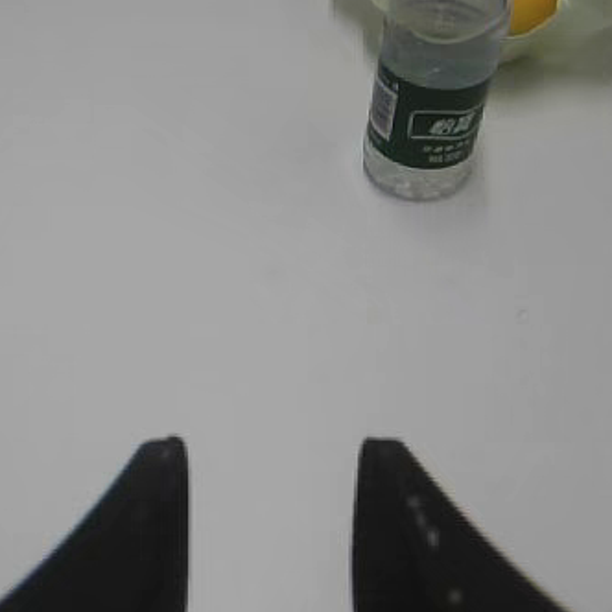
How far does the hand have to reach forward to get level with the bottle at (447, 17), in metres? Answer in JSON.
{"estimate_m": 0.330}
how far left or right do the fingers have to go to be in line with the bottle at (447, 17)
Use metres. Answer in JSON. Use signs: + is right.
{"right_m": 0.086}
